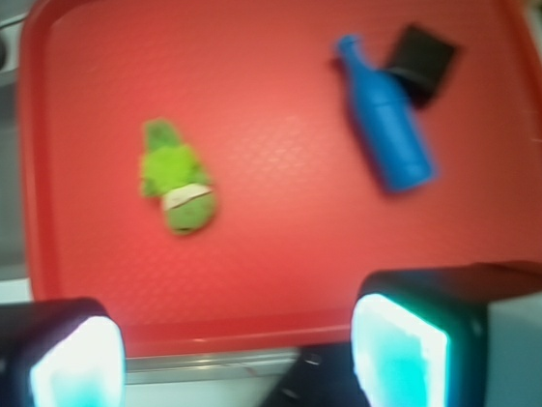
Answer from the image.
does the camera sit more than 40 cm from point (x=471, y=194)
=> No
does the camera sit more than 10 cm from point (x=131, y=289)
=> Yes
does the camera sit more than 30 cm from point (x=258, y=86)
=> No
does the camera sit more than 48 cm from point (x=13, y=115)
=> No
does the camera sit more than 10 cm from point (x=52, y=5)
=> Yes
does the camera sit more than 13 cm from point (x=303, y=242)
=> Yes
